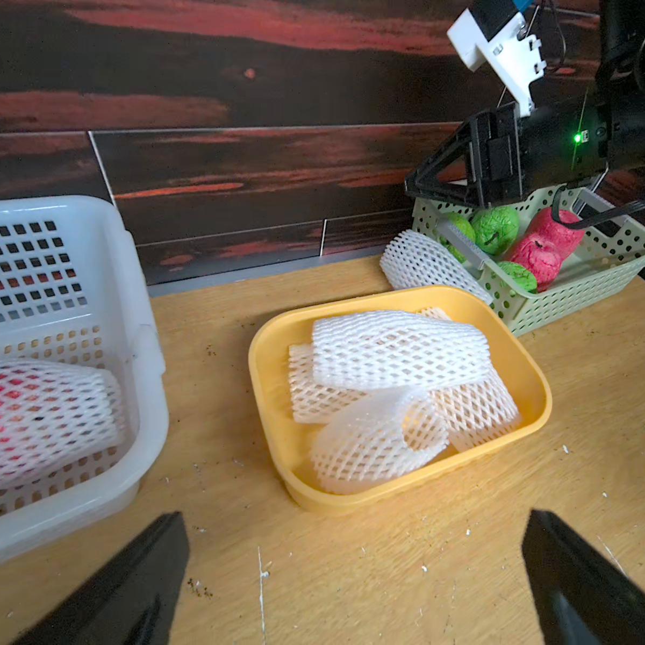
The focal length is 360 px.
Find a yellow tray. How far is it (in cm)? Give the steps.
Position in the image: (287, 330)
Edges: (360, 297), (432, 477)
Apparent size = √((432 − 360)² + (477 − 297)²) = 194 px
Physical size ≈ 16.3 cm
Distance from the camera = focal length × physical size / apparent size = 360 × 16.3 / 194 = 30.2 cm
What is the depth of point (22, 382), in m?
0.231
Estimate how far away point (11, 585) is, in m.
0.225
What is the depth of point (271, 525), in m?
0.271
